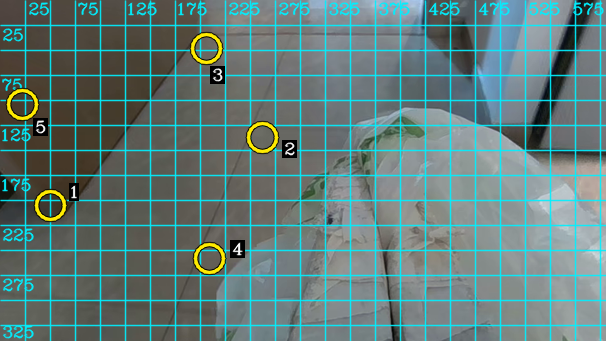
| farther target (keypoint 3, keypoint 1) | Keypoint 3. |
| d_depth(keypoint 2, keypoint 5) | 268 mm. |
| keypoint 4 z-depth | 955 mm. |
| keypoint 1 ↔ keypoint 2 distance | 572 mm. |
